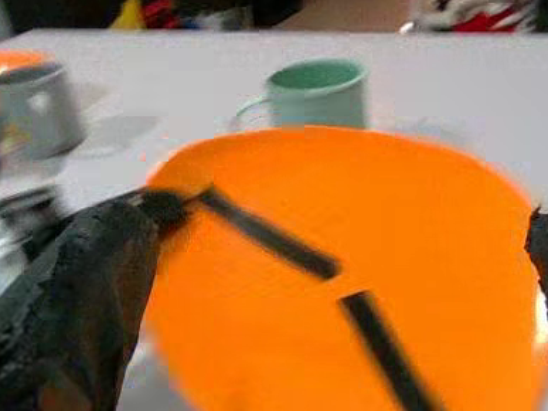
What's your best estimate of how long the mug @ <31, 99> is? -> Probably 99 mm.
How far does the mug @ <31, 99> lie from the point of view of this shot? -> Around 554 mm.
